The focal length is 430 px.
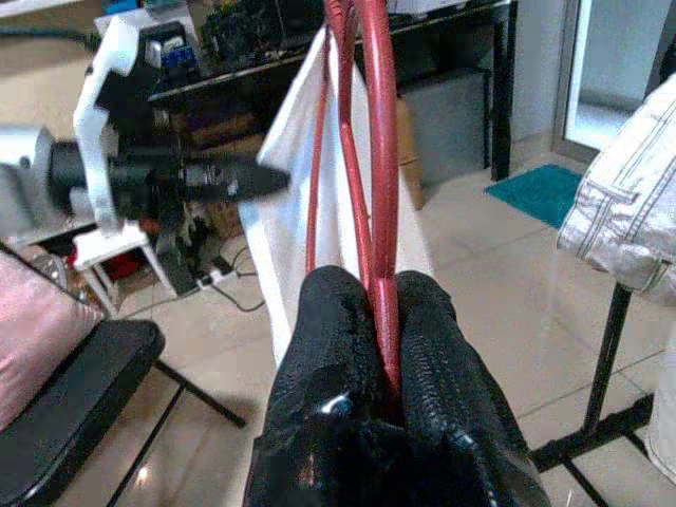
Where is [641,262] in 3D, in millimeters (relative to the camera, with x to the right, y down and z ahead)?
(314, 12, 435)

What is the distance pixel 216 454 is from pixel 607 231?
910 millimetres

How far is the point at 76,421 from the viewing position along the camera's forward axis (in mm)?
727

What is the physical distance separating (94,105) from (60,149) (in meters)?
0.04

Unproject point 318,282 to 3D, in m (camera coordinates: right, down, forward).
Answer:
(-0.003, 0.006, 0.084)

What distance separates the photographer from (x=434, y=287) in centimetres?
8.6

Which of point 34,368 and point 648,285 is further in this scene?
point 34,368

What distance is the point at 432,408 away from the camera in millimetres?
60

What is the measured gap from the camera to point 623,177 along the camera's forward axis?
41.8 cm

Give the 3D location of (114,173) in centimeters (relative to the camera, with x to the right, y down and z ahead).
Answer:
(-12.1, -4.2, 23.5)

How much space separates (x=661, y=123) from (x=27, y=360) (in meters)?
0.99

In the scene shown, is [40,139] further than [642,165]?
No

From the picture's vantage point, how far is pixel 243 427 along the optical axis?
1.01 meters

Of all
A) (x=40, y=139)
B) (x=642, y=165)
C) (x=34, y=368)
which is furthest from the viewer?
(x=34, y=368)

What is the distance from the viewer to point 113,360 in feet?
2.70

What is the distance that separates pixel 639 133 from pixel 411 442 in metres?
0.46

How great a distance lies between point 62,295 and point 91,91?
0.80 m

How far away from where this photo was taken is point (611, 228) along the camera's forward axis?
447mm

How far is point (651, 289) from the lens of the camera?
1.488 ft

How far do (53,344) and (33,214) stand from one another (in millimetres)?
712

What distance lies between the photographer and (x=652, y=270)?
43.4 cm

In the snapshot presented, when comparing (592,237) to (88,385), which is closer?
(592,237)

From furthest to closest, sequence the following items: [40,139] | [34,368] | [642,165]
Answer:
[34,368] → [642,165] → [40,139]
